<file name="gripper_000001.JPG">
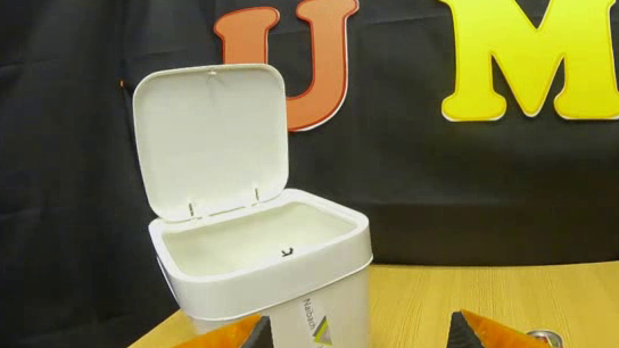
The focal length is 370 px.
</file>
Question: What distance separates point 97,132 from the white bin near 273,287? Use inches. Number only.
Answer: 27.9

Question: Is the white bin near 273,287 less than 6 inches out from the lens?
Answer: No

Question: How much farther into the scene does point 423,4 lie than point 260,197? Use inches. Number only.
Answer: 3.5

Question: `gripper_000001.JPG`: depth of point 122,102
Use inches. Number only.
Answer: 32.1

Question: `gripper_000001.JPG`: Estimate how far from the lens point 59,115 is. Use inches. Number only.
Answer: 27.1

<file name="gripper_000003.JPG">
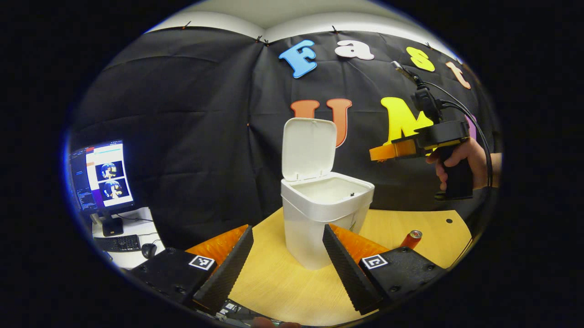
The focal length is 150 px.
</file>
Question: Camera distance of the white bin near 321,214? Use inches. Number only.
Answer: 10.4

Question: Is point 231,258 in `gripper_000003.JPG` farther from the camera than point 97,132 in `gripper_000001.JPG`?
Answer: No

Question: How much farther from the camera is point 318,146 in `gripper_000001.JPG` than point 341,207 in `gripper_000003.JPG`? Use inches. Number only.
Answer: 18.4

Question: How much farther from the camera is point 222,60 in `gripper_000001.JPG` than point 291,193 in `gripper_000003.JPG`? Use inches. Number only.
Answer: 17.7

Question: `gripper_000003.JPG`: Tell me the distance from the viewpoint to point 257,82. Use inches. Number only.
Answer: 30.1

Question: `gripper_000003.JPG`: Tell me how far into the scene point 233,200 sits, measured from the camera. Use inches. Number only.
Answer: 31.6

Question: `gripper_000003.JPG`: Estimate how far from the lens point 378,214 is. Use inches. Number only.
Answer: 25.1

